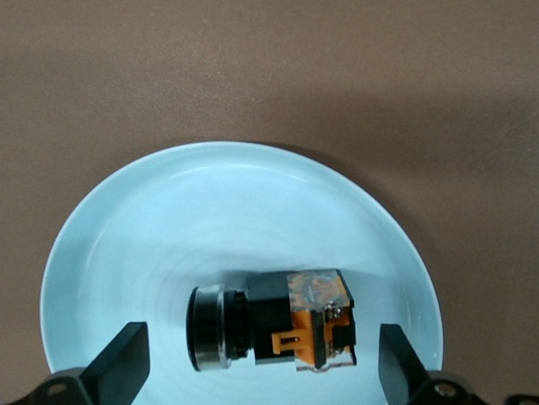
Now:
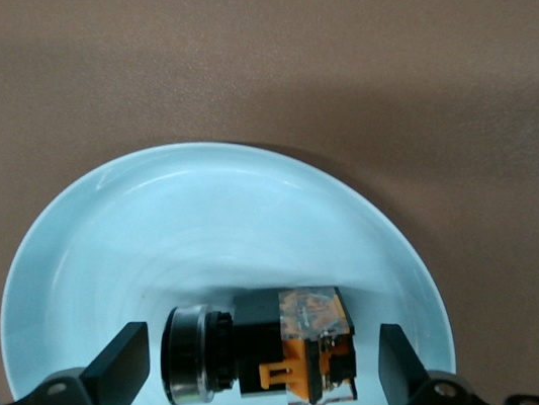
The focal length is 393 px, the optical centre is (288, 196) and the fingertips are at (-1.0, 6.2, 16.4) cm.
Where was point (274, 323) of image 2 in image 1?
[284, 298]
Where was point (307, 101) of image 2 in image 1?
[313, 106]
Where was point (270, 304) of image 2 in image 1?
[279, 283]
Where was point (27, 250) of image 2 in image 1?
[64, 239]
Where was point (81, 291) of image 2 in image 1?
[109, 276]
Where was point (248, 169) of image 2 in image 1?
[260, 165]
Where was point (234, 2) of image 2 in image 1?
[248, 19]
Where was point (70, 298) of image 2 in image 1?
[99, 282]
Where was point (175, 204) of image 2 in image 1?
[194, 196]
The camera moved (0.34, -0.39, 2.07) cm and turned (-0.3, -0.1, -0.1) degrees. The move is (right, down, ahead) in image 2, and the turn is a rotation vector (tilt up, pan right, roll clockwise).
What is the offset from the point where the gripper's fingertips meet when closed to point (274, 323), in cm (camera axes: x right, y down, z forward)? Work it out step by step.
Match in image 1: (284, 298)
Lens distortion: small
Corrected for the turn = (284, 298) rotated by (0.3, 0.1, 0.1) degrees = (285, 296)
Shift in y = 296 - 323 = -27 px
Pixels from centre = 296 - 196 = 100 px
Depth = (focal length · move down - pixels from centre · move ahead) / shift = (393 · (-0.39) - 100 · 2.07) / (-27) = (-153.27 - 207) / (-27) = -360.27 / (-27) = 13.3 cm
Right of the camera = (x - centre x) · depth / focal length = (274 - 288) · 13.3 / 393 = -0.5 cm
Down from the camera = (y - centre y) · depth / focal length = (323 - 196) · 13.3 / 393 = 4.3 cm
From the fingertips = (right, down, depth) - fingertips = (-0.5, 4.3, 13.3) - (-1.0, 6.2, 16.4) = (0.5, -1.9, -3.1) cm
Between the fingers? no
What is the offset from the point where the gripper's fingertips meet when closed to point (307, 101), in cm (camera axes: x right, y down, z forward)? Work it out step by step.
Match in image 1: (313, 106)
Lens distortion: small
Corrected for the turn = (313, 106) rotated by (0.3, 0.1, 0.1) degrees = (314, 104)
Shift in x = 314 - 307 = 7 px, too small to triangulate
Depth ≈ 15.0 cm
Right of the camera = (x - centre x) · depth / focal length = (307 - 288) · 15.0 / 393 = 0.7 cm
Down from the camera = (y - centre y) · depth / focal length = (101 - 196) · 15.0 / 393 = -3.6 cm
From the fingertips = (right, down, depth) - fingertips = (0.7, -3.6, 15.0) - (-1.0, 6.2, 16.4) = (1.7, -9.8, -1.4) cm
Between the fingers? no
